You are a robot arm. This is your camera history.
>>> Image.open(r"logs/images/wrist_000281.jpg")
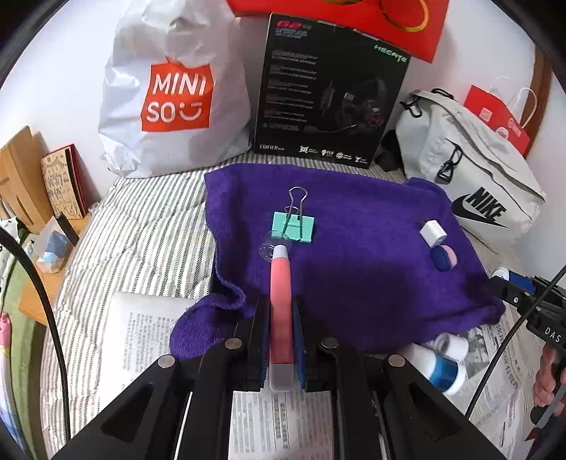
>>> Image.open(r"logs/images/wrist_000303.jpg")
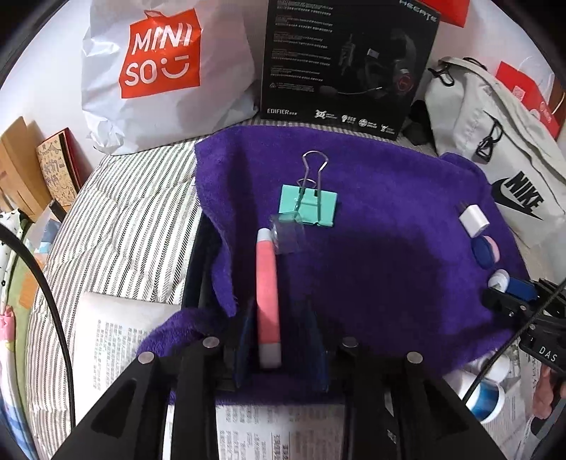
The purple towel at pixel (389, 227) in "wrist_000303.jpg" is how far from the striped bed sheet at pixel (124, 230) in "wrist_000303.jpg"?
Approx. 23.3 cm
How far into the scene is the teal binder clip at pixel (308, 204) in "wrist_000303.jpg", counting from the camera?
Approx. 15.8 cm
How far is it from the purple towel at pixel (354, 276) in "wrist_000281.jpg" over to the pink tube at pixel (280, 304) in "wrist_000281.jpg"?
Approx. 12.1 cm
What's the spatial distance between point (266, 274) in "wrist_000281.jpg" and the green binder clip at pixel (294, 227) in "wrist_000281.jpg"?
Approx. 5.8 cm
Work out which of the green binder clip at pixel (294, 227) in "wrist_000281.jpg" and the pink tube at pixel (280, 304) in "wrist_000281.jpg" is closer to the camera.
The pink tube
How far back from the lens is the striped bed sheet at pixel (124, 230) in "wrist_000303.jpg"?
Approx. 15.7 cm
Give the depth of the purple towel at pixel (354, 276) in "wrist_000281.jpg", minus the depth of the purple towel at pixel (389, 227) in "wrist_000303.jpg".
3.7 cm
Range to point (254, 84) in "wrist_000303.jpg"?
Approx. 22.5 cm
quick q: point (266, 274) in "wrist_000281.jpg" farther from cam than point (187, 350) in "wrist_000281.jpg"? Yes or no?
Yes
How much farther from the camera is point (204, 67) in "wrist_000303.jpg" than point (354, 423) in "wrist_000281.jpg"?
10.0 cm
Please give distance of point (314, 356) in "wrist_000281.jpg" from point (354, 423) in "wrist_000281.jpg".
Approx. 3.2 cm
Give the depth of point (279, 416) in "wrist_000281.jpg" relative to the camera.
Approx. 12.7 cm
